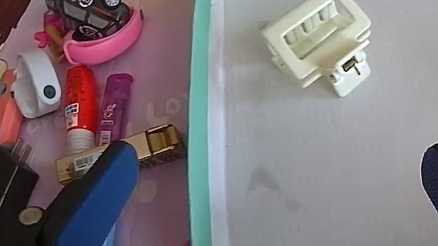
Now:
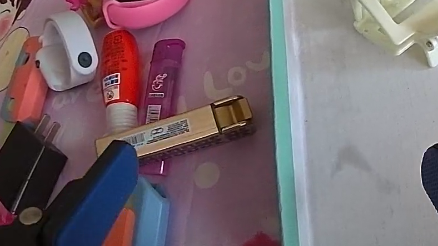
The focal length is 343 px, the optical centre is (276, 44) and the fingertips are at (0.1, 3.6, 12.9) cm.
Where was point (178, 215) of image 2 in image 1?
[123, 224]
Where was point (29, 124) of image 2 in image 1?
[6, 147]
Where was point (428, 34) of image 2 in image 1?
[329, 68]
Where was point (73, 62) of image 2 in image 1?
[39, 94]
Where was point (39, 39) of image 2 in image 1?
[13, 72]
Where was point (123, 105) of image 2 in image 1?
[81, 131]
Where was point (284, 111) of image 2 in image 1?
[201, 138]
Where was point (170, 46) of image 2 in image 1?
[120, 80]
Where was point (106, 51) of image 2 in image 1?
[68, 83]
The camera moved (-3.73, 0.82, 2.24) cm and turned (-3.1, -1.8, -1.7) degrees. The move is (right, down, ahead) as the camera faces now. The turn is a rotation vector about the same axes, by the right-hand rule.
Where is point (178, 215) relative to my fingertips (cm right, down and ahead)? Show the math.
Match in image 1: (123, 224)
Lens distortion: too large to triangulate
Depth by eye: about 15.1 cm
Right of the camera: about -4.9 cm
Down from the camera: about 8.5 cm
From the fingertips = (right, down, depth) - fingertips = (-4.9, 8.5, 15.1) - (0.1, 3.6, 12.9) = (-5.0, 4.9, 2.2) cm
If I closed now, would that point be between the fingertips? no
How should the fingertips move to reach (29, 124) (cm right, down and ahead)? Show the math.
Match in image 1: (6, 147)
Lens distortion: too large to triangulate
Depth by eye: about 18.2 cm
Right of the camera: about -16.7 cm
Down from the camera: about 5.4 cm
From the fingertips = (right, down, depth) - fingertips = (-16.7, 5.4, 18.2) - (0.1, 3.6, 12.9) = (-16.8, 1.8, 5.3) cm
If I closed now, would that point be between the fingertips? no
